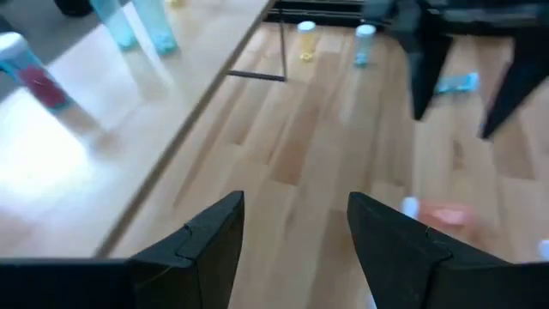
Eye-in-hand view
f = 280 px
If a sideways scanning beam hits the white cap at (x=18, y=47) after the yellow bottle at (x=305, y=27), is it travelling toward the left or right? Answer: left
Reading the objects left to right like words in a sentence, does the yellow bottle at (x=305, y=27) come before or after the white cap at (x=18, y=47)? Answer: after
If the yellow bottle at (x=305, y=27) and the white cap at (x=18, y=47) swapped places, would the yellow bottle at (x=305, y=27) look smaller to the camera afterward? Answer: no
